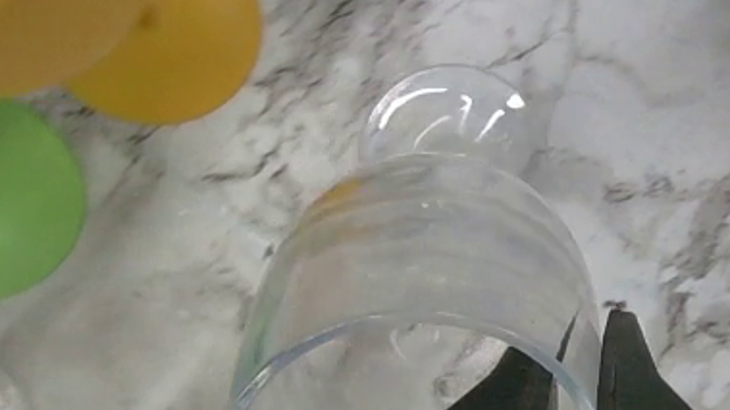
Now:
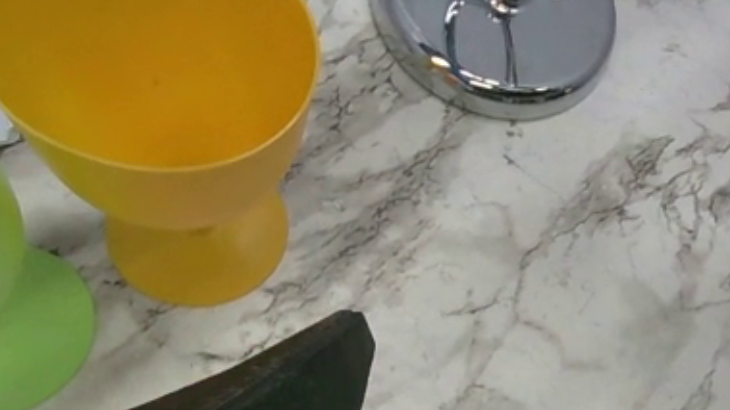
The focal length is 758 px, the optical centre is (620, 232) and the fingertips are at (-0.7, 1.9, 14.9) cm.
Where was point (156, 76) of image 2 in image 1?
out of view
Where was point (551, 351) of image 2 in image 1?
[629, 88]
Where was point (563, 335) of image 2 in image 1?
[641, 65]
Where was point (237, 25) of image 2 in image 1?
out of view
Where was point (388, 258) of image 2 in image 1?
[395, 9]
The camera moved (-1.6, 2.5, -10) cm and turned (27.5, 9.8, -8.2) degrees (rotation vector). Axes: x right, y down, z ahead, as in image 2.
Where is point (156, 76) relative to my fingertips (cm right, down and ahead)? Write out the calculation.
Same point in image 1: out of view, so can't triangulate
Estimated depth ~ 27.3 cm
Right of the camera ~ -16.9 cm
Down from the camera ~ -5.7 cm
From the fingertips = (right, down, depth) - fingertips = (-16.9, -5.7, 27.3) - (-0.7, 1.9, 14.9) = (-16.2, -7.6, 12.4) cm
If I closed now, would that point be between the fingertips? no
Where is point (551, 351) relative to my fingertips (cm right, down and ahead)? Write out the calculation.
Same point in image 1: (629, 88)
Lens distortion: small
Corrected for the turn = (629, 88) rotated by (-27.5, -9.8, 8.2) degrees = (489, 453)
Shift in y = 453 - 351 = 102 px
Pixels from centre = 453 - 232 = 221 px
Depth = (focal length * move down - pixels from centre * move ahead) / shift = (758 * 2.5 - 221 * (-10)) / 102 = (1895 - (-2210)) / 102 = 4105 / 102 = 40.2 cm
Right of the camera = (x - centre x) * depth / focal length = (551 - 620) * 40.2 / 758 = -3.7 cm
Down from the camera = (y - centre y) * depth / focal length = (351 - 232) * 40.2 / 758 = 6.3 cm
From the fingertips = (right, down, depth) - fingertips = (-3.7, 6.3, 40.2) - (-0.7, 1.9, 14.9) = (-3.0, 4.4, 25.3) cm
If I closed now, would that point be between the fingertips? no
